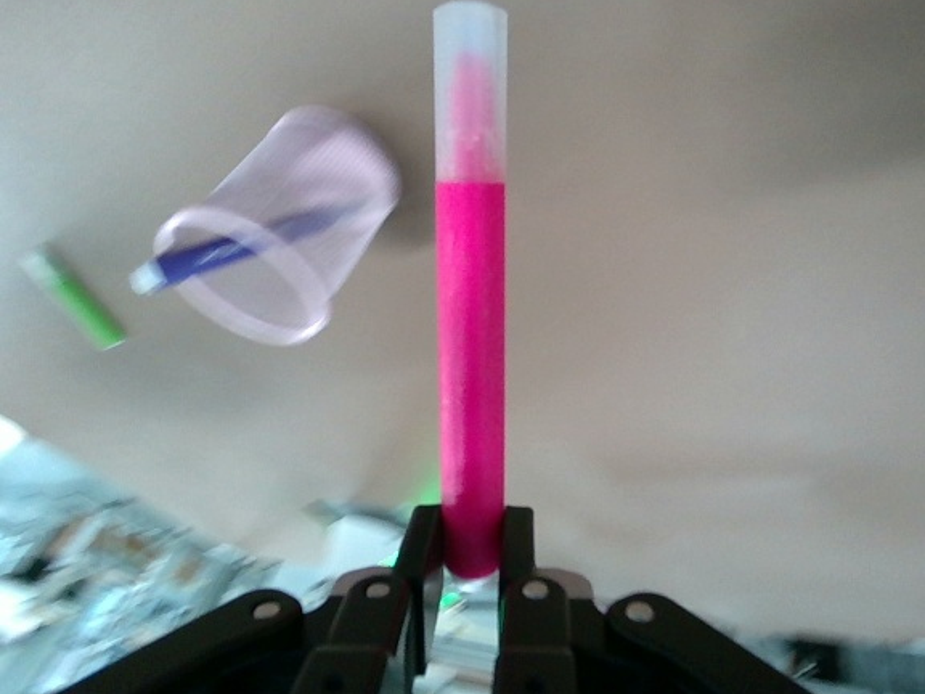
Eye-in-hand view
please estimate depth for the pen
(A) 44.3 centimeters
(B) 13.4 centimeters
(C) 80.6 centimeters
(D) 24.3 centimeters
B
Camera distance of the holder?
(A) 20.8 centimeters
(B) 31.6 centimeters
B
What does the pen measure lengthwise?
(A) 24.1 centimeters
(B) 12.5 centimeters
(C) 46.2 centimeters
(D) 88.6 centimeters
B
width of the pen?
1.5 centimeters
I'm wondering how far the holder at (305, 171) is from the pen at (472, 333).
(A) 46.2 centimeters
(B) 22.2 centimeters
B
